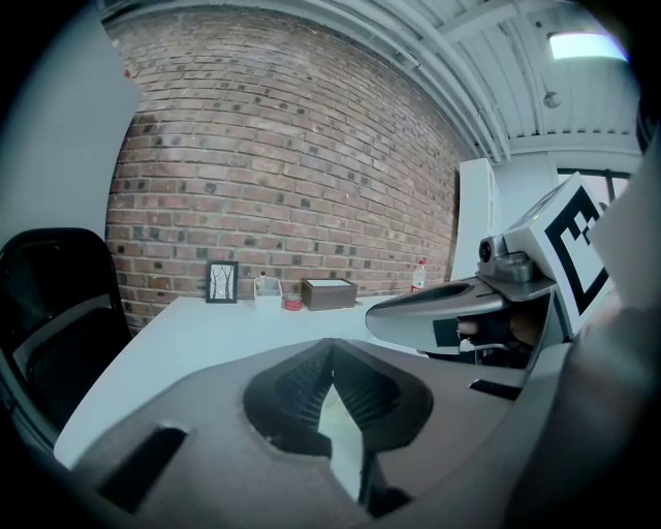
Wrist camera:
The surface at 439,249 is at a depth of 110.2 cm.
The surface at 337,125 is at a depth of 58.7 cm.
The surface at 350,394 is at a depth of 8.0 cm.
